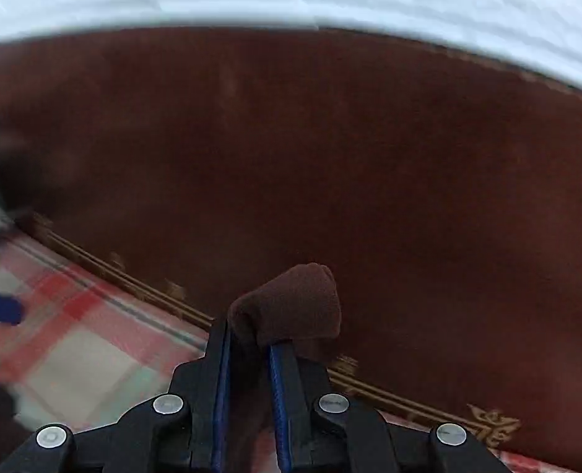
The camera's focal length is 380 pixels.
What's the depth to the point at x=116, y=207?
288mm

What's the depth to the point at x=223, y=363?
98mm

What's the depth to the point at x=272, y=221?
226mm

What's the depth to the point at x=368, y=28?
167mm

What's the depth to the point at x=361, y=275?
216mm

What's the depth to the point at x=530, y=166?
146mm

